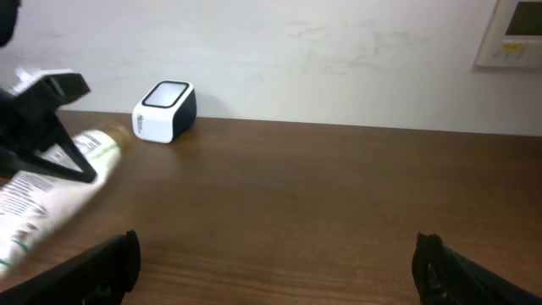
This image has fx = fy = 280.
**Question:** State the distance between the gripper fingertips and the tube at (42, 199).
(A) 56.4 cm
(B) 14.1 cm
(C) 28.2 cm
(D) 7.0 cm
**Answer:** (C)

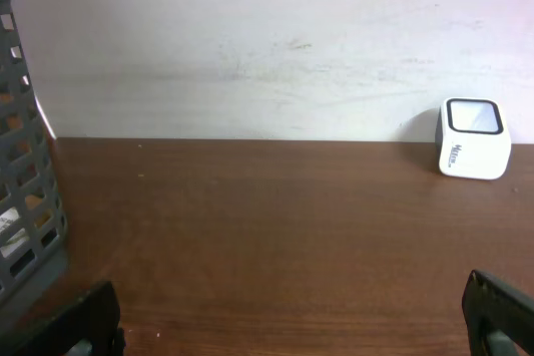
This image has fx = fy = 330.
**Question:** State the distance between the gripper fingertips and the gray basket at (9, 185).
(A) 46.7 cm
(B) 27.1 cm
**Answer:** (B)

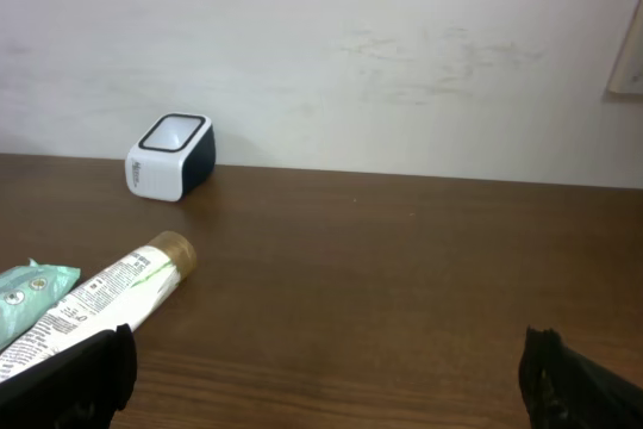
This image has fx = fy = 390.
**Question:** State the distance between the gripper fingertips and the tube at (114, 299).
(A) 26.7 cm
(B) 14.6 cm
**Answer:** (A)

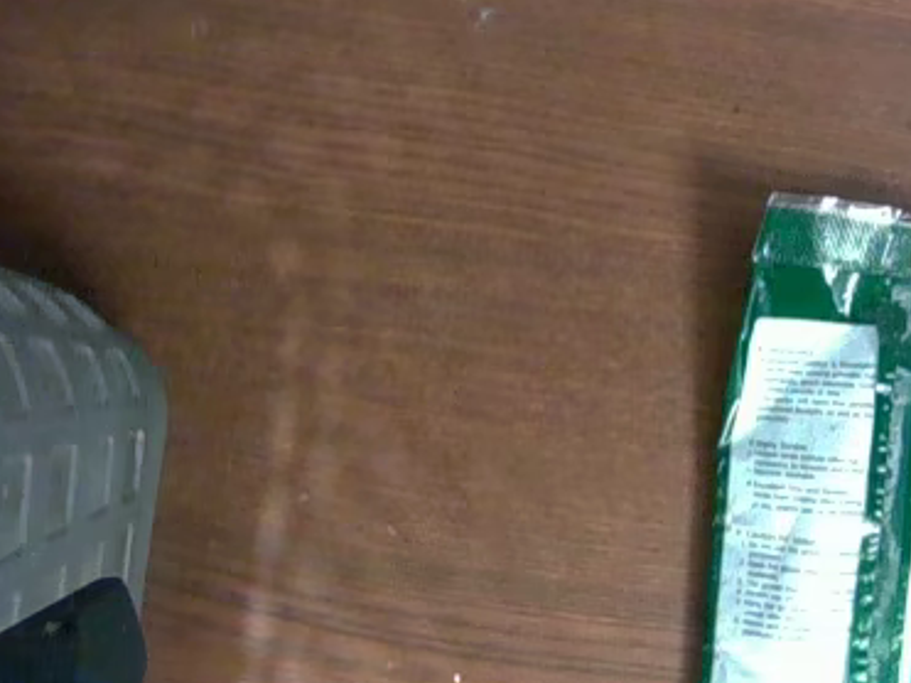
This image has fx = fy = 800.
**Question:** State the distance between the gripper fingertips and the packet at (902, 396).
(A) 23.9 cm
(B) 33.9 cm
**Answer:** (A)

